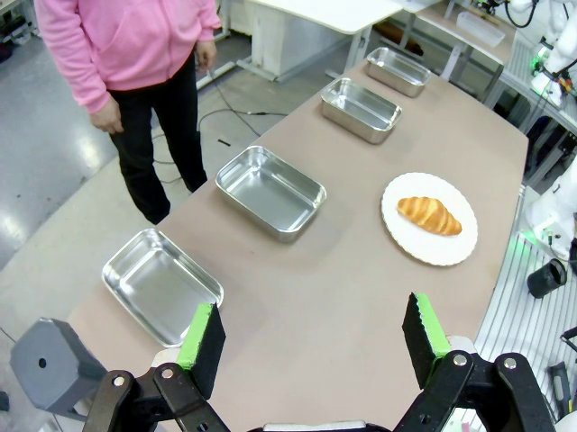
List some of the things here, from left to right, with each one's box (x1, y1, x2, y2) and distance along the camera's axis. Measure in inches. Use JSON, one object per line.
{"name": "gray hexagonal dumbbell", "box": [10, 319, 106, 420], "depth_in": 30.7}
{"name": "silver metal tray", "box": [103, 229, 224, 347], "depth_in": 20.5}
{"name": "white table", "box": [197, 0, 237, 90], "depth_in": 94.5}
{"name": "silver metal tray", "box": [216, 146, 326, 242], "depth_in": 24.8}
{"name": "silver metal tray", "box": [321, 78, 402, 144], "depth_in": 31.3}
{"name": "silver metal tray", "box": [367, 48, 431, 97], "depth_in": 36.1}
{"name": "white plate", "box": [381, 173, 478, 266], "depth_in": 23.4}
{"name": "croissant", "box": [398, 197, 462, 236], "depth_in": 23.8}
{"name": "white table", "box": [417, 3, 516, 88], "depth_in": 55.6}
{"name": "clear plastic container", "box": [457, 12, 505, 48], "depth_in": 54.1}
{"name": "black cup", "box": [527, 258, 567, 299], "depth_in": 27.0}

